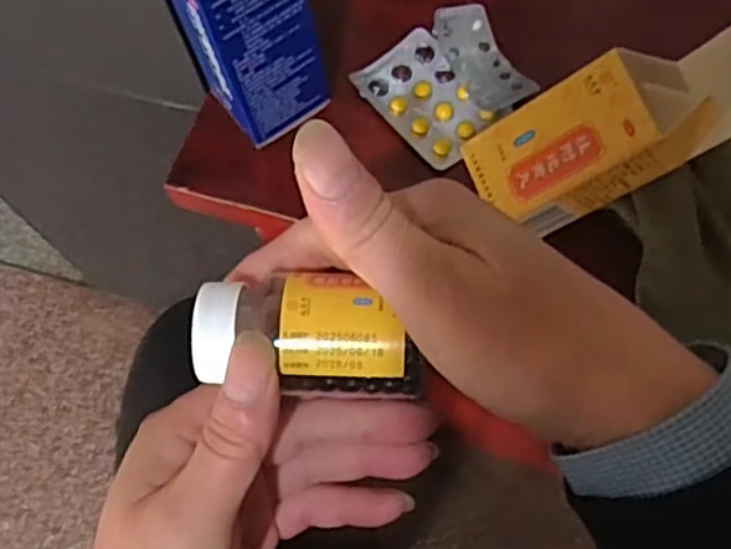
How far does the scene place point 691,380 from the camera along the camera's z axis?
21.0 cm

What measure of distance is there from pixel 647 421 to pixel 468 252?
67 mm

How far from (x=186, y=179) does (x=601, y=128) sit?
0.21 m

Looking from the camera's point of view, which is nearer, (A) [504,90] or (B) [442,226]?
(B) [442,226]

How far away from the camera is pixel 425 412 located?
0.905ft

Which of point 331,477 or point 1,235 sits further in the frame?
point 1,235

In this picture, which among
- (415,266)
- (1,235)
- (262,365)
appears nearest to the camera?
(415,266)

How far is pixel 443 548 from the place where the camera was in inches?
33.74

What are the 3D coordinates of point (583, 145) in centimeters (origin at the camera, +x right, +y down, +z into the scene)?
(9.2, -5.4, 31.9)

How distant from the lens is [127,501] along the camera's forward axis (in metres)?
0.23

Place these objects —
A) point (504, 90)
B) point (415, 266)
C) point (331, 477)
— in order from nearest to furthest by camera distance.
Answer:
point (415, 266)
point (331, 477)
point (504, 90)

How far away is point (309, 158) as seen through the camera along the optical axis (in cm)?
20.8

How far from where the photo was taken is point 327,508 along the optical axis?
288 mm

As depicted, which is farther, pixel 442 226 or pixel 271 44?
pixel 271 44

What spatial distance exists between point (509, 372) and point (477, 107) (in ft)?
0.75

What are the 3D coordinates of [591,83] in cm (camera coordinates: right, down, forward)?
(9.5, -8.1, 32.1)

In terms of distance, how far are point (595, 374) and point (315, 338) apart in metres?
0.09

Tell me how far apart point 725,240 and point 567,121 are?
0.09m

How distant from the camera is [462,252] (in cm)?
20.8

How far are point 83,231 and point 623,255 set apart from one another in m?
0.87

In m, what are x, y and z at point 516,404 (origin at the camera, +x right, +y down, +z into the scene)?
(0.042, 0.036, 0.208)

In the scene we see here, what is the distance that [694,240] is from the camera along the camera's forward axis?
0.34 meters

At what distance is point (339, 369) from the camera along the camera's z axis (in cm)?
24.0
